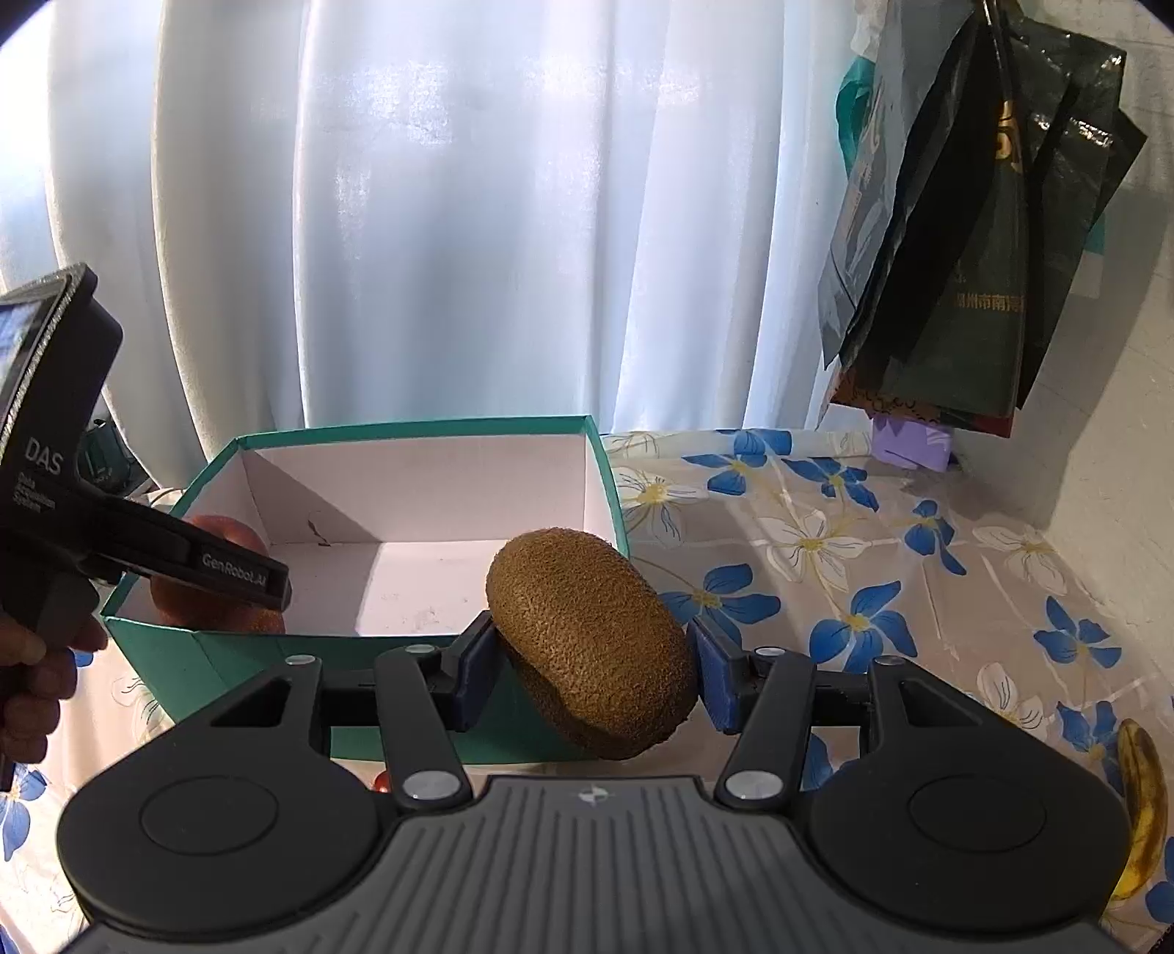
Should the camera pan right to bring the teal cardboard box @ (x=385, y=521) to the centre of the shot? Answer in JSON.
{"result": "no"}
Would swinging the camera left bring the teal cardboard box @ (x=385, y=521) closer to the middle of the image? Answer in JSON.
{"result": "yes"}
